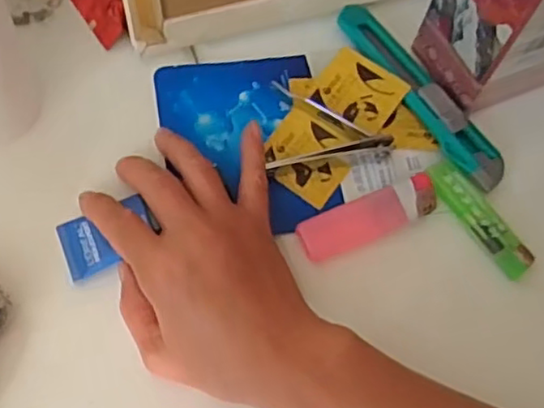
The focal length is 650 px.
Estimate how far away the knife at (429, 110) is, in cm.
39.5
